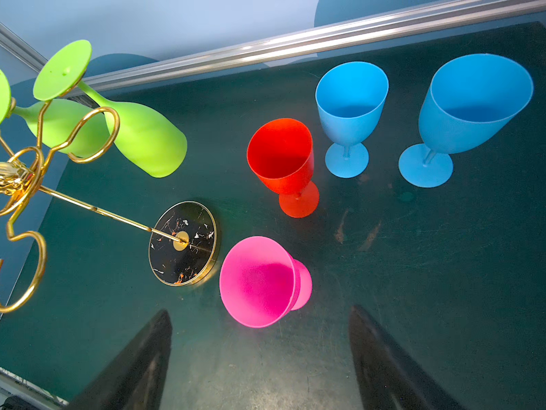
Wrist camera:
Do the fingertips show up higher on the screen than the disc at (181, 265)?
No.
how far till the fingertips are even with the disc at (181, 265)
26.8 cm.
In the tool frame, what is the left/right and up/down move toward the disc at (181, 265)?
Left by 13.6 cm; down by 23.2 cm.
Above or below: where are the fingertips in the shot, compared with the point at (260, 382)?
Above.
